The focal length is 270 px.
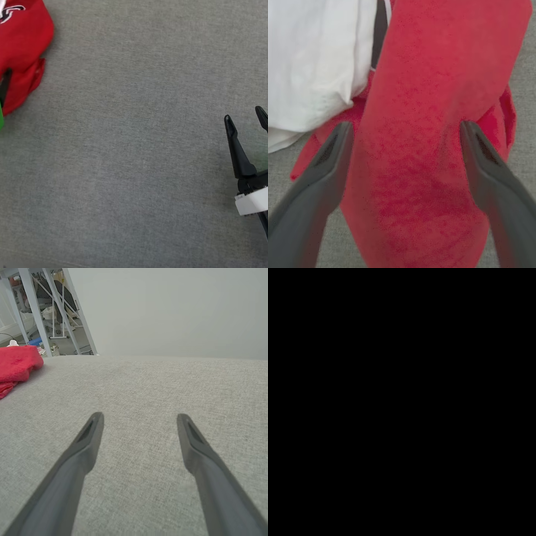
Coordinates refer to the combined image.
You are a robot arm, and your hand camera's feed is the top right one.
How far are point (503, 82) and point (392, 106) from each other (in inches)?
2.51

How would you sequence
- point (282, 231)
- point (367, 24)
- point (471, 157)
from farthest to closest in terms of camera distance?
point (367, 24) → point (471, 157) → point (282, 231)

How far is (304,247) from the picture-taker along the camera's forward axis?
0.066 metres

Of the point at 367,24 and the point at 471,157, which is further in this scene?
the point at 367,24

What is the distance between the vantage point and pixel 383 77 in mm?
98

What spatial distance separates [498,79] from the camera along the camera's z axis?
0.408 feet

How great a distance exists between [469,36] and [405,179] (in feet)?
0.198

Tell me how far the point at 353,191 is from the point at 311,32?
0.071 meters

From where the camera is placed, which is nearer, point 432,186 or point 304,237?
point 304,237

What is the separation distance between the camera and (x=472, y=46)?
0.103m

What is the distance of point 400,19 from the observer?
9.6 cm

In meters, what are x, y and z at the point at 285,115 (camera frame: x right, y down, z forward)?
(-0.049, -0.008, 0.111)

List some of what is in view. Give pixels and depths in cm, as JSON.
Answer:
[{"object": "white sleeve", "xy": [275, 48], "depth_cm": 11.8}, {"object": "garment", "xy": [440, 60], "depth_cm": 9.5}]

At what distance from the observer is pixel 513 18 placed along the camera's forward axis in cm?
13.1

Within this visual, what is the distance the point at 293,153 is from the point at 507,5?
0.148 meters

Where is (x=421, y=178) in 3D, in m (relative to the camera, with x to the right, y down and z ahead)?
(0.007, 0.016, 0.099)

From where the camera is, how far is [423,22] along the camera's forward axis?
9.4 cm

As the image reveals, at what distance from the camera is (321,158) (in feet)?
0.282
